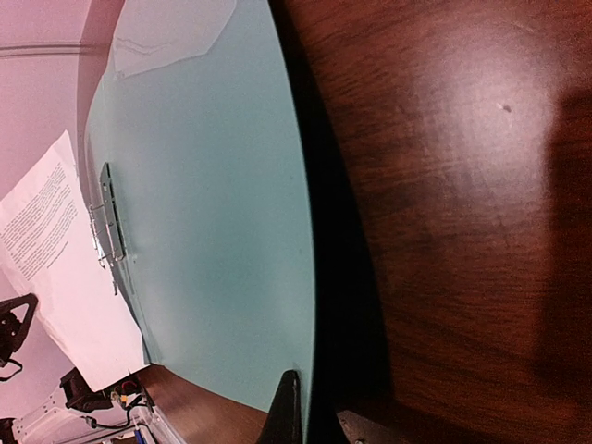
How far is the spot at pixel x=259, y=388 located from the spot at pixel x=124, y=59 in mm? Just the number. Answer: 258
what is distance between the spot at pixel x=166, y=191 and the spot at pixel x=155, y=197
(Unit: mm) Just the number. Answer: 20
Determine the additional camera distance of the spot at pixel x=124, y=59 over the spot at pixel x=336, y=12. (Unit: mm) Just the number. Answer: 143
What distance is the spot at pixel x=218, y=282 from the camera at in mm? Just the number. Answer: 131
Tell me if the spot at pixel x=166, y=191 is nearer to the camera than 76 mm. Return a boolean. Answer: false
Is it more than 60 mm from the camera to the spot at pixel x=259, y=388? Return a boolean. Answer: true
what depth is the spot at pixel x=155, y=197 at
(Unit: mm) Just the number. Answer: 177
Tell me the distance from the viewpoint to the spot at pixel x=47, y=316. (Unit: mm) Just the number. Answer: 314
